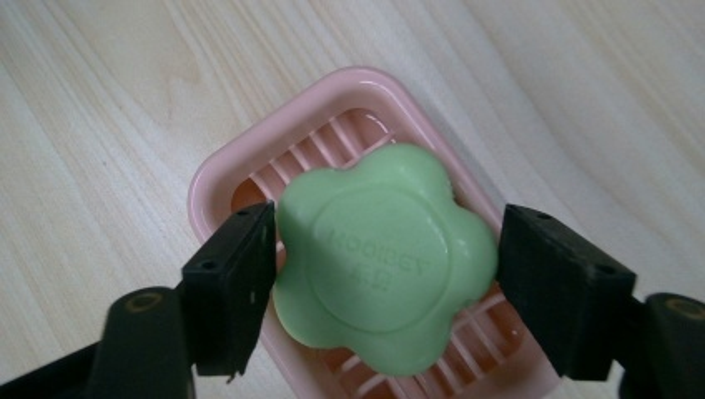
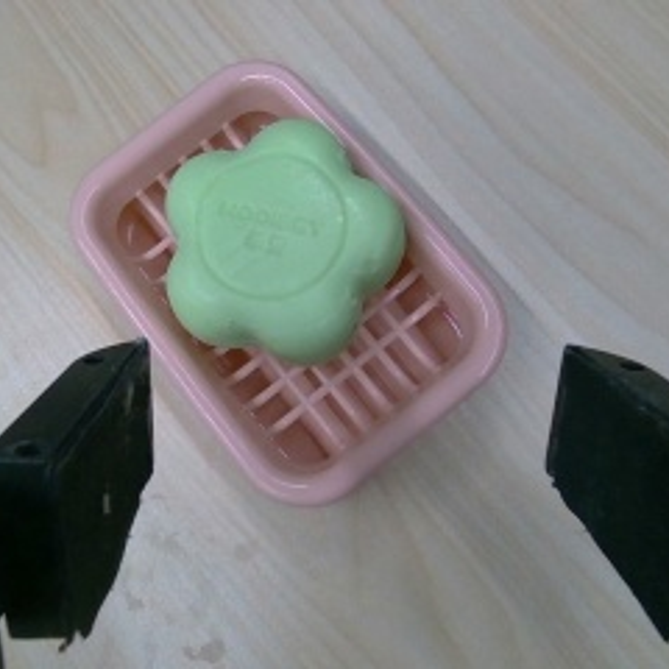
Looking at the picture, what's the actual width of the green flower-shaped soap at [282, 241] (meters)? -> Something like 0.063 m.
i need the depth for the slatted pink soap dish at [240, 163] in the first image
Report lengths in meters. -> It's 0.121 m away.
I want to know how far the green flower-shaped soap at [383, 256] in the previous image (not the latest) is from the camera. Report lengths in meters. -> Approximately 0.096 m.
